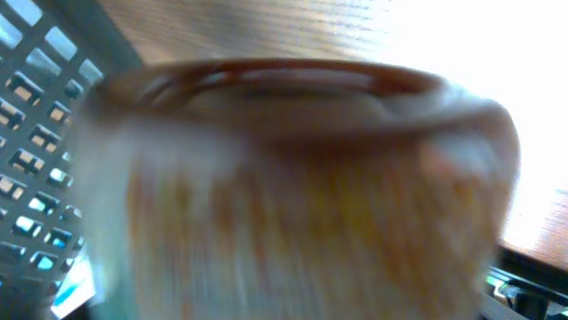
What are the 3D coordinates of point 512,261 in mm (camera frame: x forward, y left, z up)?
(314, -211, -94)

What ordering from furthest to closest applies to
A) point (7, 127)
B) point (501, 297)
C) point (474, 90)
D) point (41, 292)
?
point (501, 297) → point (41, 292) → point (7, 127) → point (474, 90)

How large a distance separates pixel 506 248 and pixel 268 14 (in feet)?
0.970

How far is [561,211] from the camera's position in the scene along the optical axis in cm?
22.7

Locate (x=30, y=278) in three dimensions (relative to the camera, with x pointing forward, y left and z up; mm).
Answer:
(281, 221, -103)

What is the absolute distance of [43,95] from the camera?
0.246m

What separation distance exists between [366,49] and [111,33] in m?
0.233

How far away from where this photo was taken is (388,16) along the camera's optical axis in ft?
0.523

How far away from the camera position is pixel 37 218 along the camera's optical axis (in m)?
0.272

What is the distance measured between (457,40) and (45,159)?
11.79 inches

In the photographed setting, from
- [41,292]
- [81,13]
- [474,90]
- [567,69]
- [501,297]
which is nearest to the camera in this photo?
[567,69]

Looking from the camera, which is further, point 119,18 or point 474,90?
point 119,18

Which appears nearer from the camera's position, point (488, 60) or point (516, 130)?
point (488, 60)

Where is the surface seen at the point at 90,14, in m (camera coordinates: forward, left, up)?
(0.268, 0.160, 0.120)

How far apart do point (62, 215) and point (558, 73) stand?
1.190 feet

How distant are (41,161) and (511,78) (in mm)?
321

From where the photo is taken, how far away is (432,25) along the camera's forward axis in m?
0.153

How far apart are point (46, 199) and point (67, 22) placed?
0.147 metres

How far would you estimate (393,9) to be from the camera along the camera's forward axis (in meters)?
0.156

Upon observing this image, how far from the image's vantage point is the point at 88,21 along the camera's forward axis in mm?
267

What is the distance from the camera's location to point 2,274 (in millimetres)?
257

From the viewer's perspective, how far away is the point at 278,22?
196 mm

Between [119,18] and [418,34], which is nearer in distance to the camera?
[418,34]
